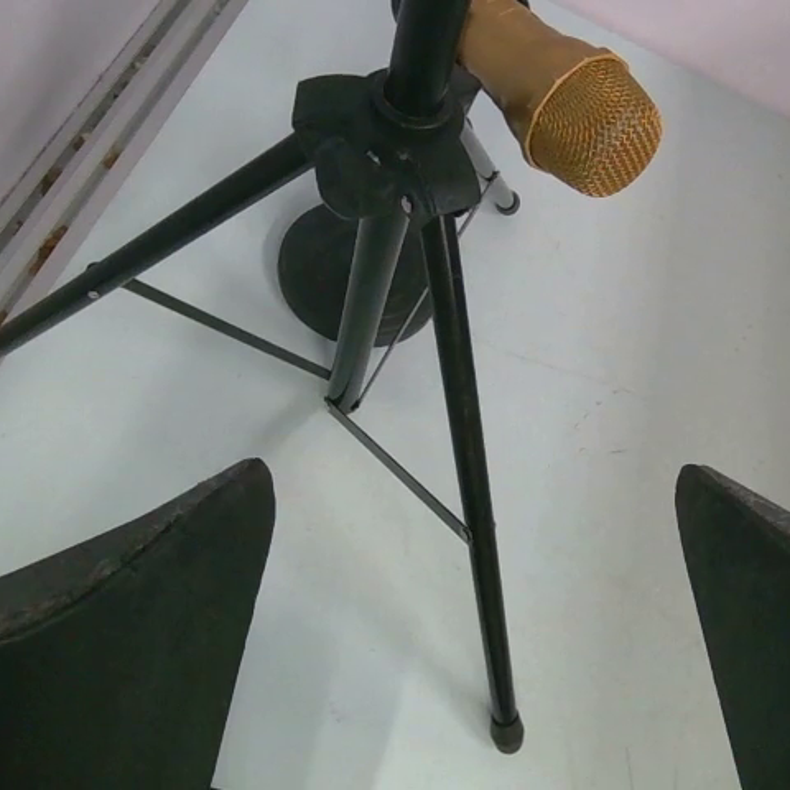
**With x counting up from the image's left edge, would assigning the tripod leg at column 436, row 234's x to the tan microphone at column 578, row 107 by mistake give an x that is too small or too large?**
Too small

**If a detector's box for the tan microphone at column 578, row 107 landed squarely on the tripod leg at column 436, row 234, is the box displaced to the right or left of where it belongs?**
Left

